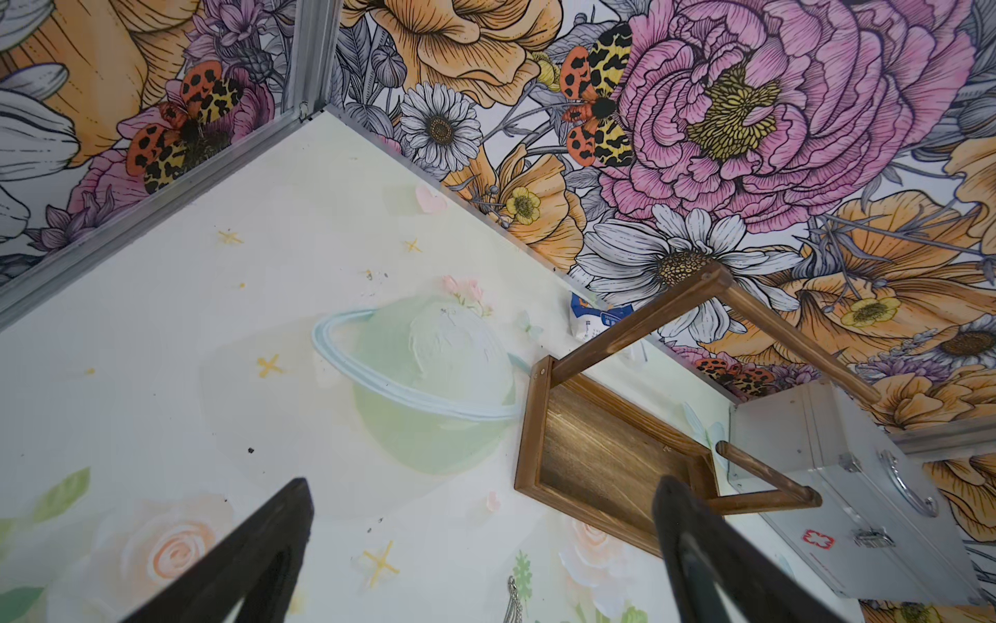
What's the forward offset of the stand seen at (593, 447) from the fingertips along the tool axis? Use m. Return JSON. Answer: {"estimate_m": 0.26}
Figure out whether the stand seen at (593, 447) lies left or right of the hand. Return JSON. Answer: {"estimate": "right"}
